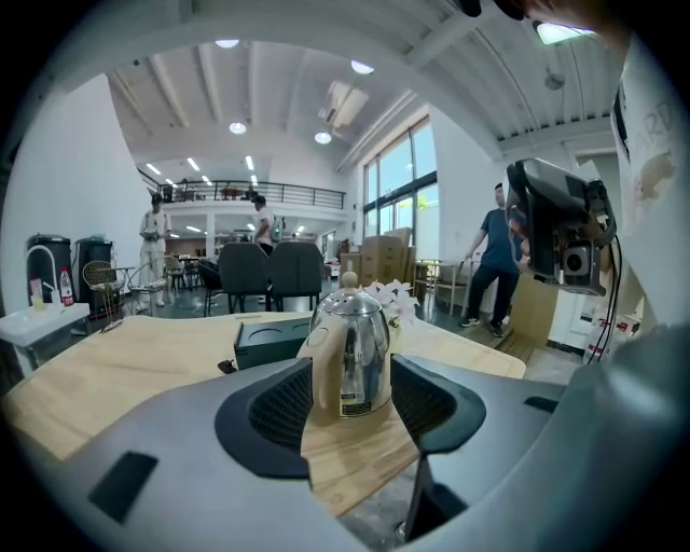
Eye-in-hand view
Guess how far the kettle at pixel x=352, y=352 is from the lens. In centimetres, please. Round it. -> 19
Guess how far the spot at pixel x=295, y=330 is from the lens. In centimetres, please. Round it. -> 39
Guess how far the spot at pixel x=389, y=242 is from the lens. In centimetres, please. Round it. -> 243
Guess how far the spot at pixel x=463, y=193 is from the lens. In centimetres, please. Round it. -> 235
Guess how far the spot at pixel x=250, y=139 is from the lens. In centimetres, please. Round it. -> 437
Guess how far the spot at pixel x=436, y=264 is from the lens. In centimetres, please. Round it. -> 232
